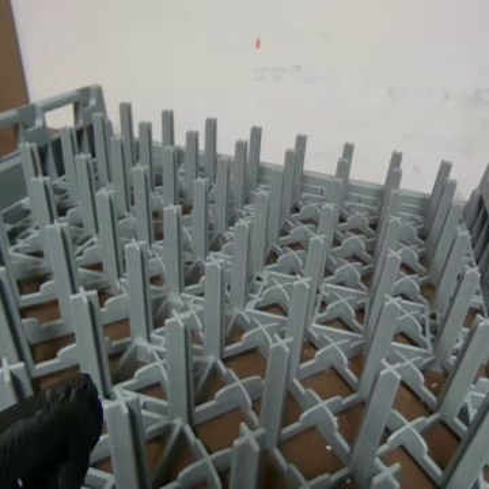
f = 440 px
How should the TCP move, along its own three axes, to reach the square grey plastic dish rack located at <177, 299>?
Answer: left 3.7 inches, down 4.6 inches, forward 8.7 inches
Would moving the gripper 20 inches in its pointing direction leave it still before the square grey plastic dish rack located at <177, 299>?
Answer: no
